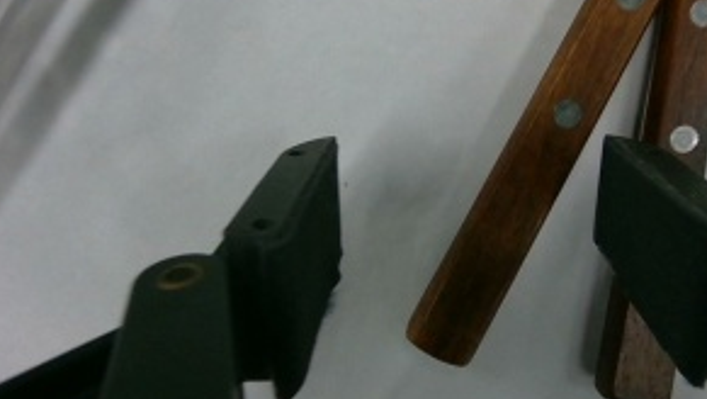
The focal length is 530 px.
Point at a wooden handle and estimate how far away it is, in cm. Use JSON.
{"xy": [474, 273], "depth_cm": 11.8}
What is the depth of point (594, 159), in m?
0.12
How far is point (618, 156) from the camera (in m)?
0.09
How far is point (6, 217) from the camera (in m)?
0.12
